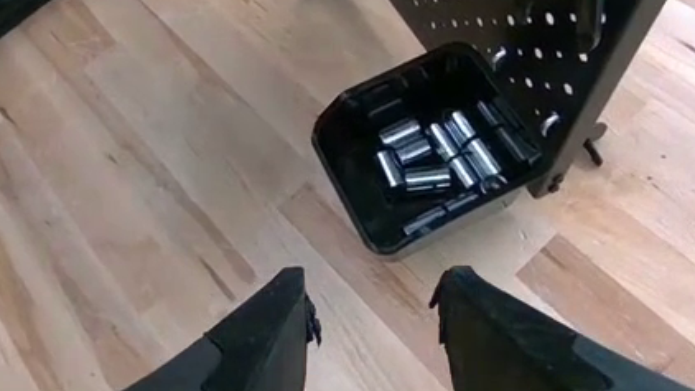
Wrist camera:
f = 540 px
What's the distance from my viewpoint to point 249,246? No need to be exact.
411 mm.

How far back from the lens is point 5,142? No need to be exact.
487 mm.

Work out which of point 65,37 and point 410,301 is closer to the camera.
Point 410,301.

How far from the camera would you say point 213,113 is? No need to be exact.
465 mm.

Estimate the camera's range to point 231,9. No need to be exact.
509 mm.

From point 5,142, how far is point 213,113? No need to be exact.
206 mm.

